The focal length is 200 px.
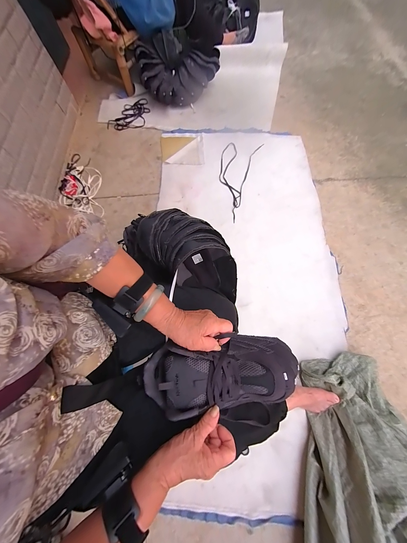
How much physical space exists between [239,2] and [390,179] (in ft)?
4.777

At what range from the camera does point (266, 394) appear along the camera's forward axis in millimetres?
323

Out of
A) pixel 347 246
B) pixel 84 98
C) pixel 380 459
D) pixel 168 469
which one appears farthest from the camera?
pixel 84 98

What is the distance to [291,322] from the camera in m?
0.745

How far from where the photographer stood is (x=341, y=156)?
103.8cm

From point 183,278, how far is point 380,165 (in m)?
1.222

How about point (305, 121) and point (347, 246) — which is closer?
point (347, 246)

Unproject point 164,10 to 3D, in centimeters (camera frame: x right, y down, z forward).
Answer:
(-19.0, -127.2, 95.9)

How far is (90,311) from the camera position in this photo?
32.2 centimetres

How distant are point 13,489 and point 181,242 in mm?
432

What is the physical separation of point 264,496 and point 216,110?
1.728 metres

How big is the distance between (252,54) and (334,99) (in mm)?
592

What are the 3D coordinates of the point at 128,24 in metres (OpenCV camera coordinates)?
(-0.382, -1.246, 0.995)

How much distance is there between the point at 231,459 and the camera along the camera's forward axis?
0.287 metres

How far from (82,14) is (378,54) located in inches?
73.13

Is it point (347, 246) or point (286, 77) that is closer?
point (347, 246)

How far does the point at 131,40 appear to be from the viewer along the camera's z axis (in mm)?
1030

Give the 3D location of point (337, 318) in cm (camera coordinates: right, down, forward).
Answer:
(51.9, 18.1, 76.0)

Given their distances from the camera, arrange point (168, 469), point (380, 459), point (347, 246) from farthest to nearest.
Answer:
point (347, 246) → point (380, 459) → point (168, 469)

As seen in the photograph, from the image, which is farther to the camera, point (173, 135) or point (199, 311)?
point (173, 135)

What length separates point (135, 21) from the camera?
97.9cm

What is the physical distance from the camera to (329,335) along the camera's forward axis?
738 mm

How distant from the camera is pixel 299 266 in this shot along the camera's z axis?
816 millimetres
